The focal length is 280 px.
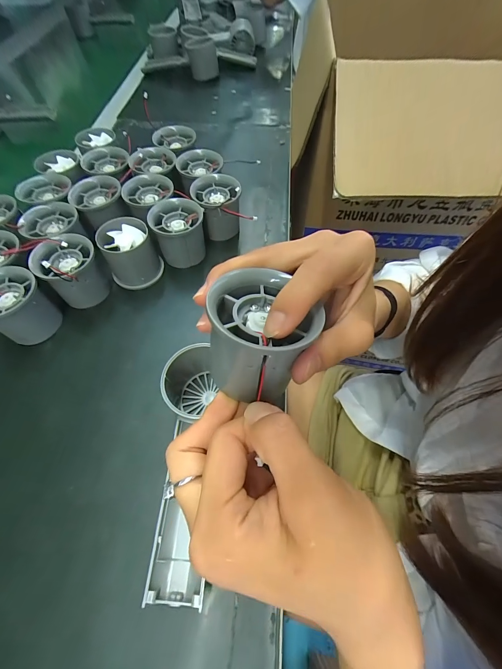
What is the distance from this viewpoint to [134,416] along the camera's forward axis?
0.789ft

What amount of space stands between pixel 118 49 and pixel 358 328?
3.349ft

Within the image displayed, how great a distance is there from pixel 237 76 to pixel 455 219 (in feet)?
1.683

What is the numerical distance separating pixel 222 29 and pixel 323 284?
2.750ft

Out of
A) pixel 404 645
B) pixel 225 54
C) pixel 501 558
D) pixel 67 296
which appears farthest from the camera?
pixel 225 54

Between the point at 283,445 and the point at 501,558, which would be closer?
the point at 283,445

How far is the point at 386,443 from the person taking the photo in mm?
323

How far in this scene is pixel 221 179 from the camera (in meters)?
0.328

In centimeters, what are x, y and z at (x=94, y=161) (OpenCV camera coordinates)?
(-19.2, -21.3, 35.0)

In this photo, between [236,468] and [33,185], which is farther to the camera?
[33,185]

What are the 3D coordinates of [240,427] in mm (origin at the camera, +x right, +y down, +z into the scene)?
(-5, 41, 125)

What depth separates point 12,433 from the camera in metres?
0.230

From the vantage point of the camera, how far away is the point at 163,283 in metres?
0.313

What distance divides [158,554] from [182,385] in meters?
0.118

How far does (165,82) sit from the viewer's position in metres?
0.571

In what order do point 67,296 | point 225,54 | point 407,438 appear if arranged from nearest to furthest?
point 67,296
point 407,438
point 225,54

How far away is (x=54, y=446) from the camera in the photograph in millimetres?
227

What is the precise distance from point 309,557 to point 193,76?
794mm

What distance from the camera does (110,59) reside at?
0.769m

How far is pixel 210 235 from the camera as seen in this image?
0.340m

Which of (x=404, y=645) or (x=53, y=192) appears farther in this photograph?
(x=53, y=192)

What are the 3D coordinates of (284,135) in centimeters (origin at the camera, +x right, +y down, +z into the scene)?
(5.6, -32.7, 46.9)

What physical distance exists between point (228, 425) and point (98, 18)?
40.07 inches
